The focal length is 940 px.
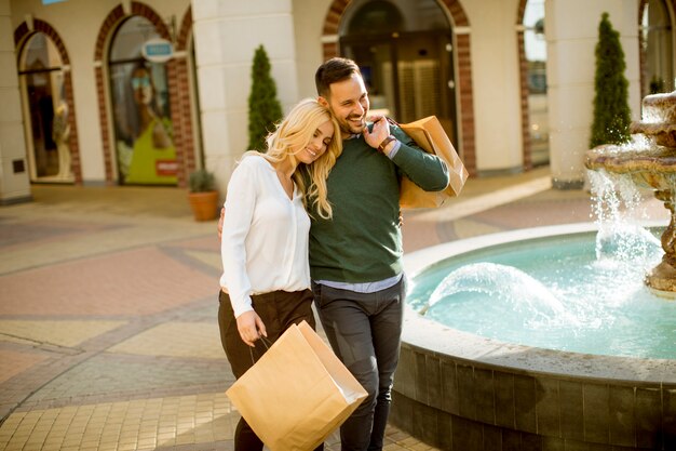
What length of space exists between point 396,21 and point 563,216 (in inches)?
265

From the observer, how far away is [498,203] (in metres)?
13.8

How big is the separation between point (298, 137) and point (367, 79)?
14.6 m

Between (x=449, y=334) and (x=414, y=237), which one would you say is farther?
(x=414, y=237)

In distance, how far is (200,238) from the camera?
490 inches

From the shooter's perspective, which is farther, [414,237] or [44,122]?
[44,122]

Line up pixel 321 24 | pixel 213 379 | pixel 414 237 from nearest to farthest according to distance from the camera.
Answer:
pixel 213 379 → pixel 414 237 → pixel 321 24

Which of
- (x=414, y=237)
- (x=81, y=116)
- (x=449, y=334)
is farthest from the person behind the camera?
(x=81, y=116)

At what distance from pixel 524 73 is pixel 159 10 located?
23.8ft

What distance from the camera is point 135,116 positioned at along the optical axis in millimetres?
20297

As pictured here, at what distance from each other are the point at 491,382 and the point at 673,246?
2879 millimetres

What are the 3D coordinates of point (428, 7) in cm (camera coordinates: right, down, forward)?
(165, -398, 1712)

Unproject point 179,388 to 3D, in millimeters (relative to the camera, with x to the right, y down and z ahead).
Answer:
(-1019, 1050, 6043)

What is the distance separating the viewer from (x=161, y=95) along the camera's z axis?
64.6 ft

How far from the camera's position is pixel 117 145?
20.5 m

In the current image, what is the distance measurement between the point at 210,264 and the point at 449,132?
8.29 m

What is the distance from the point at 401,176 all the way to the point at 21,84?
66.9 ft

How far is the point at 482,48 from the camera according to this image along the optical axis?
16.9 m

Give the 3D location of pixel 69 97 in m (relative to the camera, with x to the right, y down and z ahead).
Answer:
(-5.97, -2.84, 20.89)

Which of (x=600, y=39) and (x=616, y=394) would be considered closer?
(x=616, y=394)

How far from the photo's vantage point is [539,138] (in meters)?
18.3

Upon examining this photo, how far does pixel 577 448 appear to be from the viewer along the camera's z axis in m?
4.07

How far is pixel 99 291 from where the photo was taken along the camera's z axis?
9.47 m
